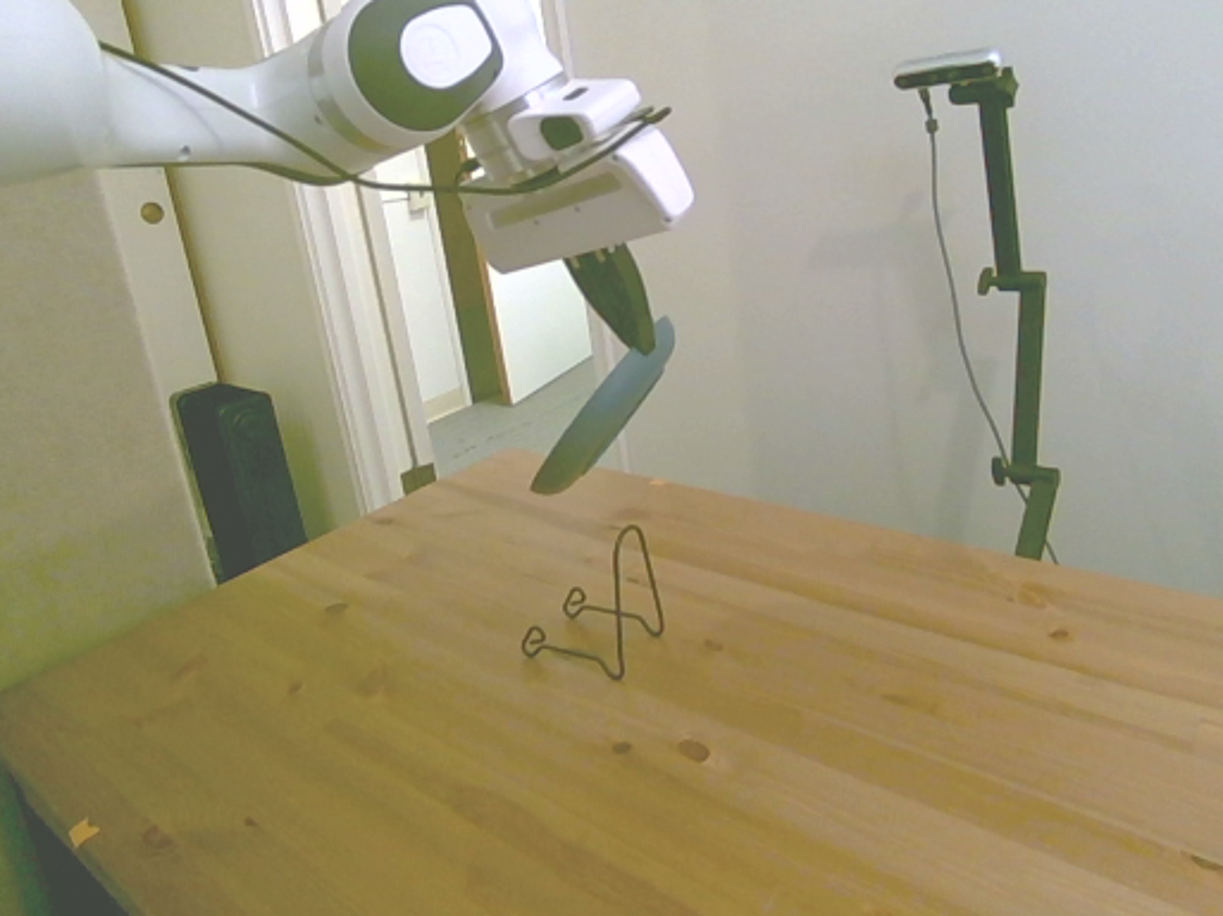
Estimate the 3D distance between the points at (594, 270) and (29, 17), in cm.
40.4
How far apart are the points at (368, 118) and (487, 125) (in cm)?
10.2
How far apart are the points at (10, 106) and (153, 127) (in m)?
0.151
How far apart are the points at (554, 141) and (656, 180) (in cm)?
7.6
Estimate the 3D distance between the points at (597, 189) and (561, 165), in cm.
3.1
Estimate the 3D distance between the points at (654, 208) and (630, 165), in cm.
3.5
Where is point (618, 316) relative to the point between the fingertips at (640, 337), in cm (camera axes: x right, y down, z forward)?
-1.7, -1.7, -1.4
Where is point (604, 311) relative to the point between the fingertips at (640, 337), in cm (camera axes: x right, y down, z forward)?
-2.9, -2.1, -1.2
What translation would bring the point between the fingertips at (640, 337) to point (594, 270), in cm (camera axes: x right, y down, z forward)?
-3.6, -5.3, -3.3
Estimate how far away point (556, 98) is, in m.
0.667
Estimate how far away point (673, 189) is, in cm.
66.5
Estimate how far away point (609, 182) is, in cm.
67.0
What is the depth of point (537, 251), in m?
0.746
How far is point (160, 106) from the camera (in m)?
0.573
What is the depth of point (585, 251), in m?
0.729
